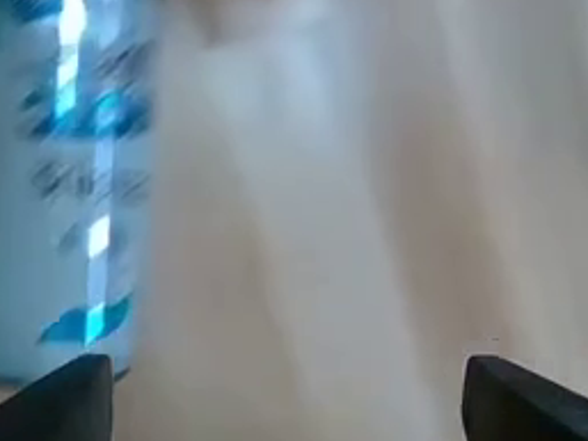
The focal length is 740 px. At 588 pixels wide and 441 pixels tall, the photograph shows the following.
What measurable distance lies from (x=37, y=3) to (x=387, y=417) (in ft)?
0.591

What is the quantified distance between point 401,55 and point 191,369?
0.131 m

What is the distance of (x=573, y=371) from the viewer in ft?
0.924

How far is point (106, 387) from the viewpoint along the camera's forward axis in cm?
9.8

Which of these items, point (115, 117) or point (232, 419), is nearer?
point (115, 117)

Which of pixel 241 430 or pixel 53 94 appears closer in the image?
pixel 53 94

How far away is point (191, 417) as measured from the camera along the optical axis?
257 millimetres

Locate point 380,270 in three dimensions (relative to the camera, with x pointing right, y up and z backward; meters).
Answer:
(0.030, -0.018, -0.267)

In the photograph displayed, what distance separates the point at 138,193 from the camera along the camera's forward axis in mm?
217

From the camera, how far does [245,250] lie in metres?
0.258

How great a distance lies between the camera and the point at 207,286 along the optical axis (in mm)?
256

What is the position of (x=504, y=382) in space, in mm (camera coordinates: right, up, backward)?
(26, -21, -96)

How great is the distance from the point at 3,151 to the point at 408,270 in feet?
0.471

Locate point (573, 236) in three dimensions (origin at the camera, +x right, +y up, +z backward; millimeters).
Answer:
(99, -6, -280)

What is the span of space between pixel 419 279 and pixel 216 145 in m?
0.086

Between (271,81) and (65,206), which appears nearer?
(65,206)

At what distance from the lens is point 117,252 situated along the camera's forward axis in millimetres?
211

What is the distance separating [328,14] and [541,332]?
5.38 inches

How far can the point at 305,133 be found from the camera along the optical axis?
0.855 feet

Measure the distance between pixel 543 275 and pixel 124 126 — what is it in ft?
0.528

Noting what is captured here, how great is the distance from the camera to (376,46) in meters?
0.264
